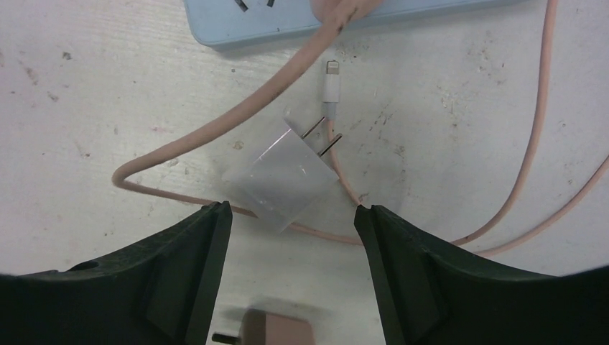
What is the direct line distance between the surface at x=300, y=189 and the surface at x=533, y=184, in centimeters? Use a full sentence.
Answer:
The distance of the surface at x=300, y=189 from the surface at x=533, y=184 is about 14.7cm.
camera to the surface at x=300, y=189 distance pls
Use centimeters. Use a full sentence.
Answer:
The estimated depth of the surface at x=300, y=189 from the camera is 15.4cm.
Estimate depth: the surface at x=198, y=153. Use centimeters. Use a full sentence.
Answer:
The range from the camera to the surface at x=198, y=153 is 17.0cm.
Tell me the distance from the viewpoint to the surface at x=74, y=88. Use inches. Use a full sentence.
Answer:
The distance from the camera to the surface at x=74, y=88 is 6.2in.
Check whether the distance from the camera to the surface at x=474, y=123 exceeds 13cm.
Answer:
Yes.
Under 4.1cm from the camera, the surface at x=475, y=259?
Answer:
No.
